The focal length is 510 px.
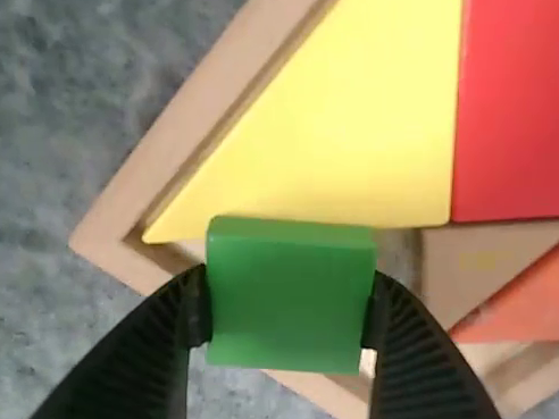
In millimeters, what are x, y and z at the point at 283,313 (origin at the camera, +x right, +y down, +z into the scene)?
(1, 23, 114)

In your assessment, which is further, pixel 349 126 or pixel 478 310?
pixel 478 310

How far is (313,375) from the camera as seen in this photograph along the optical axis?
0.135 meters

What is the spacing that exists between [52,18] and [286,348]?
3.39 inches

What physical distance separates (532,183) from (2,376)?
0.149 metres

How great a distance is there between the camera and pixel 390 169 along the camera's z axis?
0.107 m

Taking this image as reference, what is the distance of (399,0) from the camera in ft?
0.303

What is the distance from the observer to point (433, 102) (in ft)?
0.329

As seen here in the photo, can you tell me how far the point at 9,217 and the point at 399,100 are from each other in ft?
0.313

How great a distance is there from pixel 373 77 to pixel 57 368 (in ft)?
0.389

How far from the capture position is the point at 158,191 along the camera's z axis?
0.367 feet

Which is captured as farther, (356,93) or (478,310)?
(478,310)

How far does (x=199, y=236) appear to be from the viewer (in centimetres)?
11.6

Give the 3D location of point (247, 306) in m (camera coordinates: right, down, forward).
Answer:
(-0.007, 0.021, 0.114)

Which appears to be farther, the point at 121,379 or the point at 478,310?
the point at 478,310

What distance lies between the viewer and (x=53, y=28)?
0.106 meters

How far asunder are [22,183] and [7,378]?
0.065 metres

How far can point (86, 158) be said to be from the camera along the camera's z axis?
0.389 ft

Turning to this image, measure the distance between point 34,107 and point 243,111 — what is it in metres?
0.047

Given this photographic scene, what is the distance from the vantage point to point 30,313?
0.139 metres

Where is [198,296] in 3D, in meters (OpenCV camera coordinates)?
(-0.017, 0.018, 0.107)
